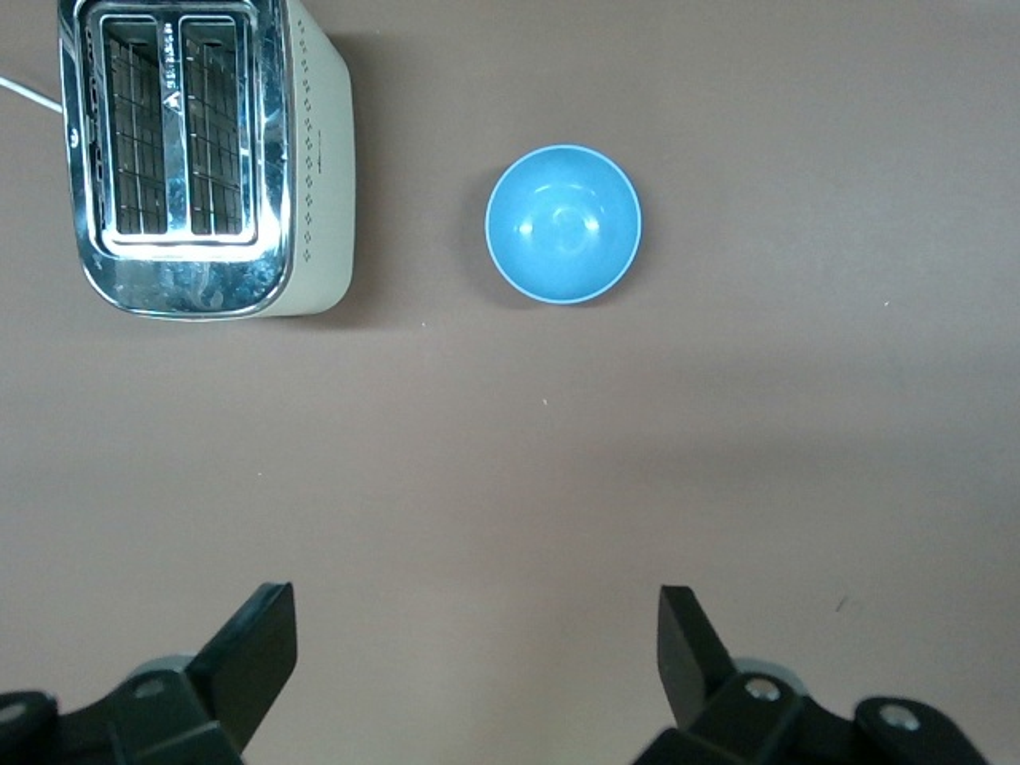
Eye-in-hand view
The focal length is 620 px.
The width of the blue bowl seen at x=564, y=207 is 14 cm.
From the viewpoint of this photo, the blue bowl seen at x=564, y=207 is 57 cm away.
